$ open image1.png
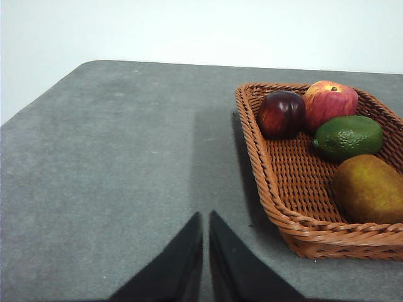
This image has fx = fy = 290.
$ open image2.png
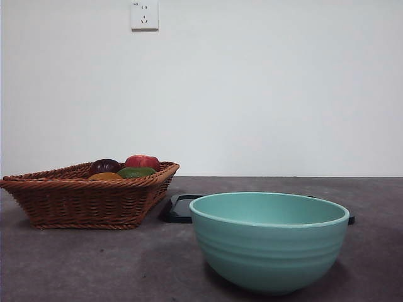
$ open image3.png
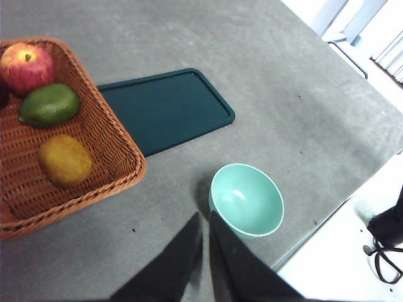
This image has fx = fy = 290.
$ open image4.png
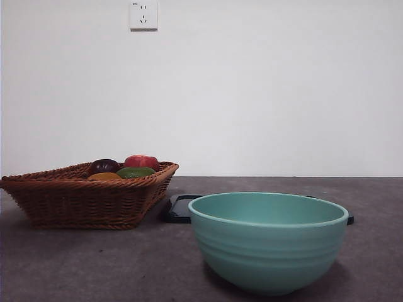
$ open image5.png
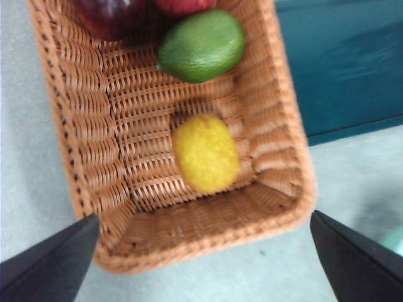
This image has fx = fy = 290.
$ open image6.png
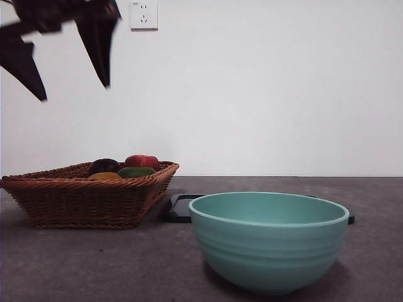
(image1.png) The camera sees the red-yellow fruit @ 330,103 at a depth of 360 millimetres.
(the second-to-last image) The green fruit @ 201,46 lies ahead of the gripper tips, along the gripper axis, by 152 millimetres.
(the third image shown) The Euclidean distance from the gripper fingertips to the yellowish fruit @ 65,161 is 293 millimetres.
